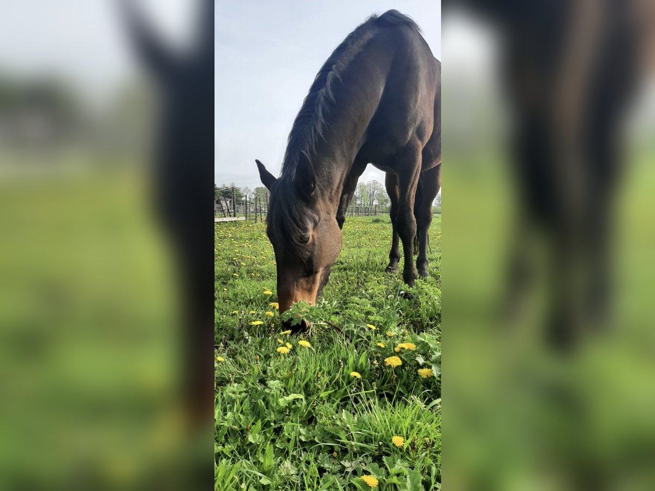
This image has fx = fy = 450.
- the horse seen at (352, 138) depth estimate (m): 2.03
